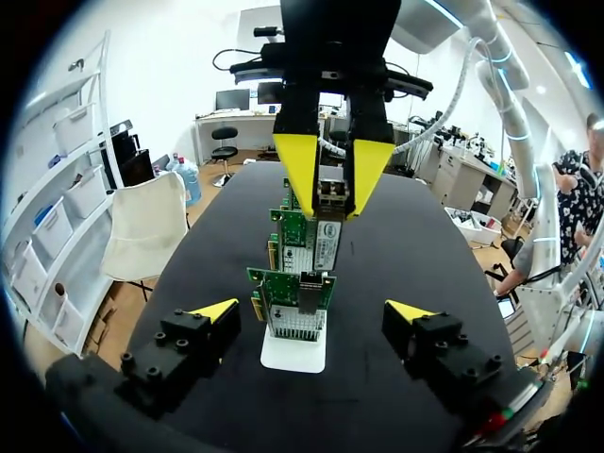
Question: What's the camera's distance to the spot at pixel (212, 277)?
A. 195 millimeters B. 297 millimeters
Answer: B. 297 millimeters

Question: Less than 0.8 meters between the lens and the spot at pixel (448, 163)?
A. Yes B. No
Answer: B. No

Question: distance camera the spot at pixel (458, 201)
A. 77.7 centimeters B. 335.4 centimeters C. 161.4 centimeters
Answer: C. 161.4 centimeters

